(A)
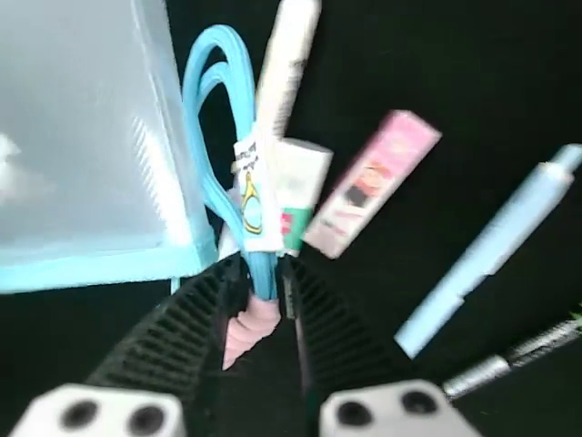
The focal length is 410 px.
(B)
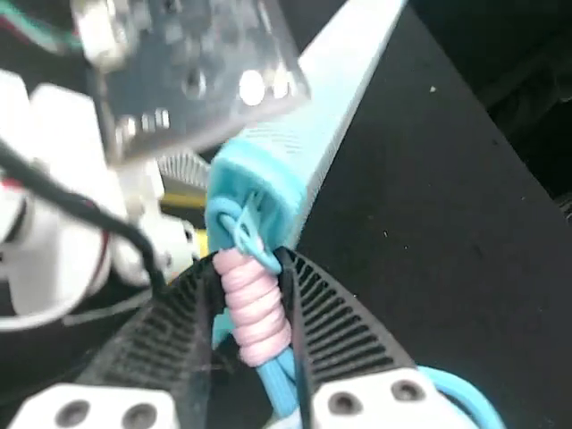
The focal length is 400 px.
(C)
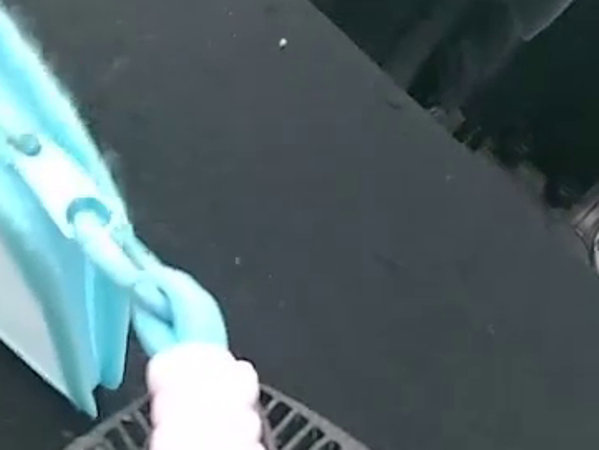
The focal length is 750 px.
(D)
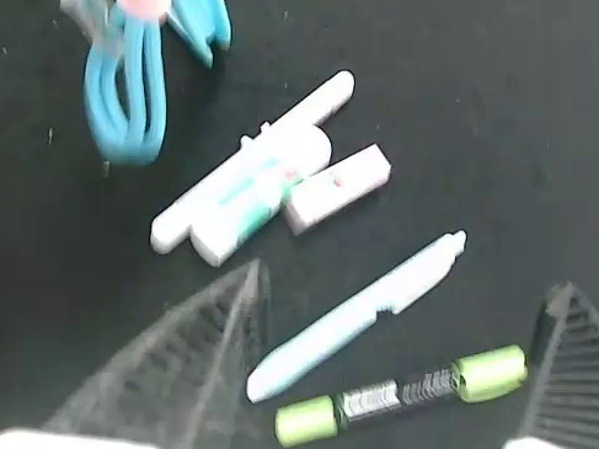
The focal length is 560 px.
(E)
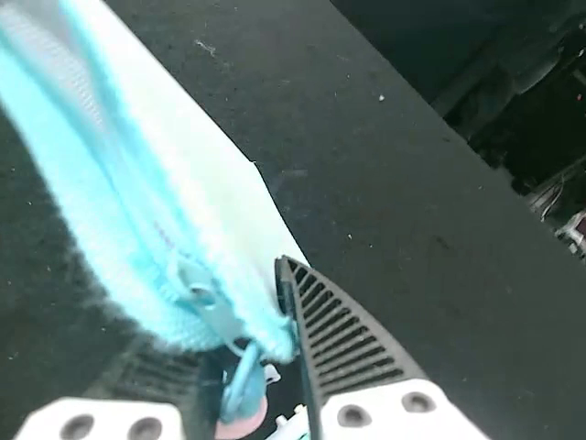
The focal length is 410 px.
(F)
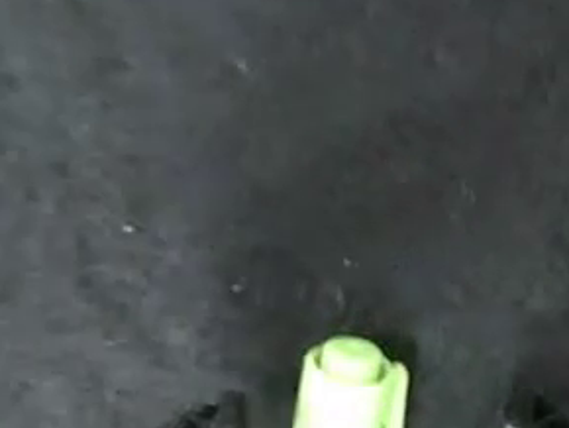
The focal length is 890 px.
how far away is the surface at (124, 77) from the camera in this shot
Somewhere near 0.115 m.
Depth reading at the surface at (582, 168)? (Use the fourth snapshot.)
Roughly 0.352 m from the viewpoint.
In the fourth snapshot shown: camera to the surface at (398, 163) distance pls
The depth is 0.312 m.
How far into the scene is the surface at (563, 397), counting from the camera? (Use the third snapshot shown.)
I'd estimate 0.394 m.
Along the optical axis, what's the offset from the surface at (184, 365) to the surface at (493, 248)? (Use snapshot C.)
Something like 0.322 m.
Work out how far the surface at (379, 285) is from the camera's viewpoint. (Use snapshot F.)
Maybe 0.120 m.
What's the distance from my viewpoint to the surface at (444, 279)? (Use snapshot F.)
Roughly 0.118 m.
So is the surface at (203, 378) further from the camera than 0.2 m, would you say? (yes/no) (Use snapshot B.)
No.
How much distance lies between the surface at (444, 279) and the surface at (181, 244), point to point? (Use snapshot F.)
Best guess: 0.036 m.
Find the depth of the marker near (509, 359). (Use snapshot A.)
Around 0.189 m.
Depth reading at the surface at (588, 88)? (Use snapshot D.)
Around 0.373 m.
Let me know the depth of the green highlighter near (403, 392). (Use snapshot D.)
Approximately 0.280 m.
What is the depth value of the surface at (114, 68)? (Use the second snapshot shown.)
0.086 m or so.
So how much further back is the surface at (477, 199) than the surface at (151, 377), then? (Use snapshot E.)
0.324 m more distance.
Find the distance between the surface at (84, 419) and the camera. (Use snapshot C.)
I'd say 0.293 m.
